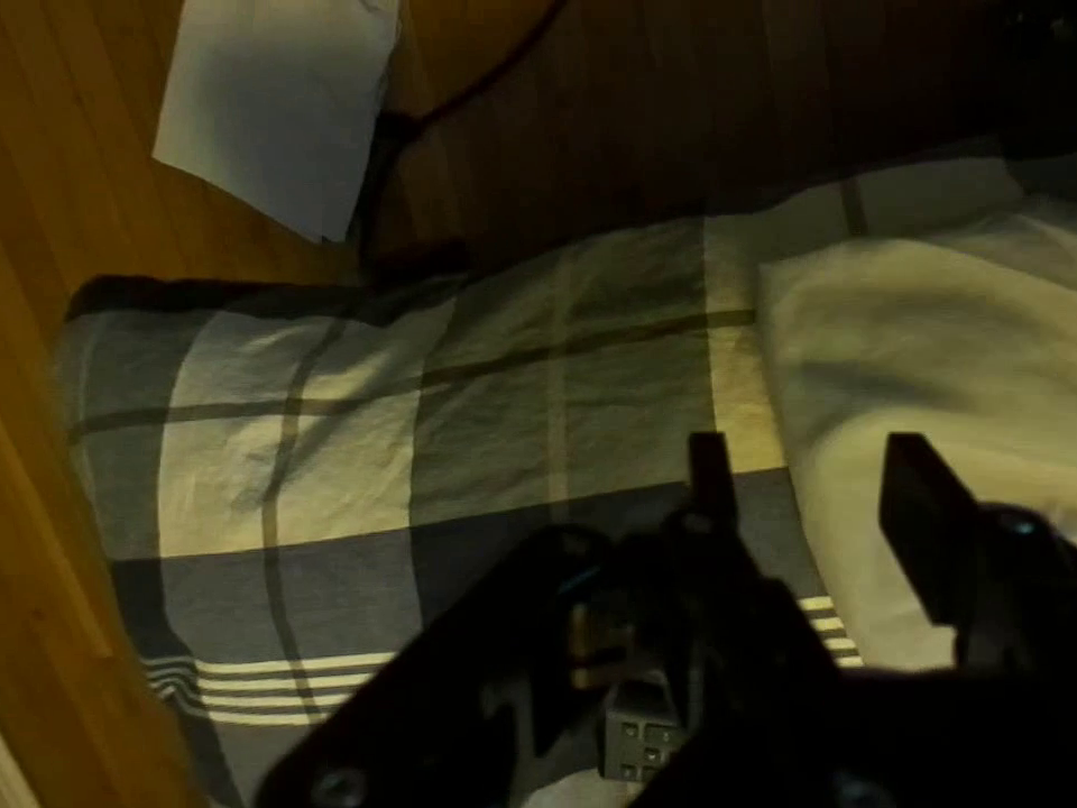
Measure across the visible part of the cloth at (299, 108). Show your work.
Actual size ~ 24.4 cm
Edge pixels: (168, 81), (374, 124)
Size in pixels = sqrt((374 - 168)**2 + (124 - 81)**2) = 210 px
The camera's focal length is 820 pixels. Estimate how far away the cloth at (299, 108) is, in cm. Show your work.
Depth = focal length * actual size / size in pixels = 820 * 24.4 / 210 = 95.3 cm
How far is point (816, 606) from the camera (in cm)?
37.2
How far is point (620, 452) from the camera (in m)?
0.387
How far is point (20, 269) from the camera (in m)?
1.072
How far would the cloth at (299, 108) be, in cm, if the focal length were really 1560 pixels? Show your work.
Depth = focal length * actual size / size in pixels = 1560 * 24.4 / 210 = 181.3 cm
